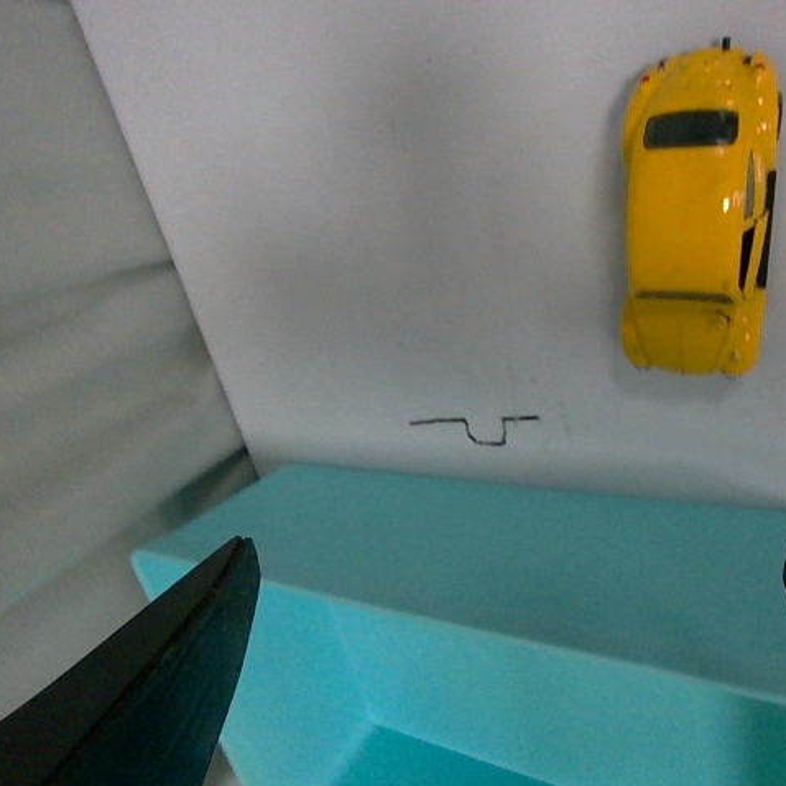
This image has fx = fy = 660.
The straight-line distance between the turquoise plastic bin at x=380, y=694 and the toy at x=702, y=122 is 42 cm.
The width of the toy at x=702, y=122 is 5 cm.
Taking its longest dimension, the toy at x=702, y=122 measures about 10 cm.
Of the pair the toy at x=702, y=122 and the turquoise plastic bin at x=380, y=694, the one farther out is the turquoise plastic bin.
